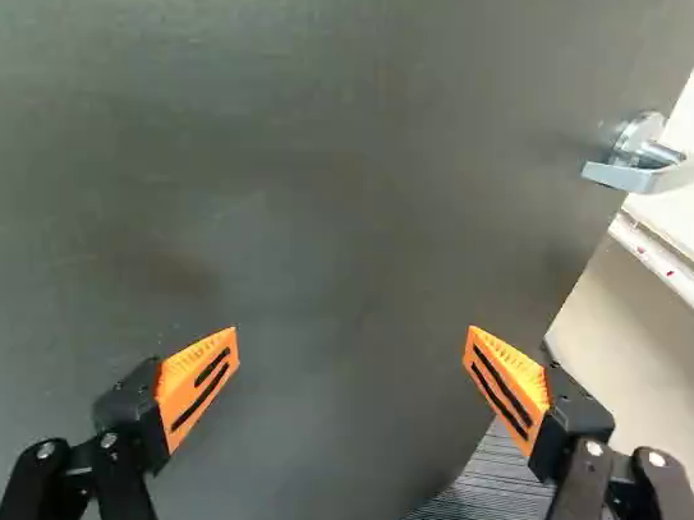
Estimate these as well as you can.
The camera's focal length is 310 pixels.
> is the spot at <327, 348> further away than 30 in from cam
No
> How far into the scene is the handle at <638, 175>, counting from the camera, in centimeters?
Roughly 28.4 cm from the viewpoint.
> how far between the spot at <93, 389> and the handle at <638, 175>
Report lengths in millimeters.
roughly 458 mm
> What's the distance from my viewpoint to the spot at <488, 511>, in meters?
Roughly 0.895 m.
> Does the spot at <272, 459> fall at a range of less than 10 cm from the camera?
No
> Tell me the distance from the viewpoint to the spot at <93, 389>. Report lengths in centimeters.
Roughly 17.2 cm from the viewpoint.
